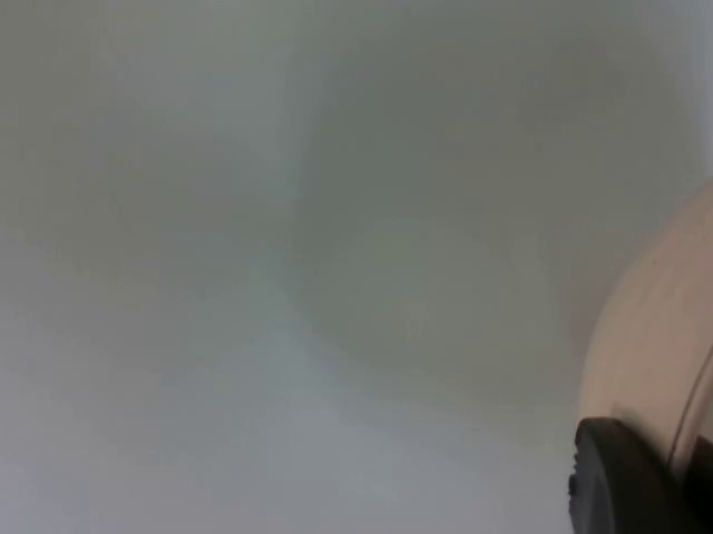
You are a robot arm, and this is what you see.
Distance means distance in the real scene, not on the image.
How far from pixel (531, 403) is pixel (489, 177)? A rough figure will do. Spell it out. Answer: Eight centimetres
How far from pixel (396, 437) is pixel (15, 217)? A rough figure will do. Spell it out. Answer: Thirteen centimetres
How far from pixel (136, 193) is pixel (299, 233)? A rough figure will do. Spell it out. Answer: Five centimetres
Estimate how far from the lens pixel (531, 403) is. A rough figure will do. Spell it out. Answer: Twenty-three centimetres
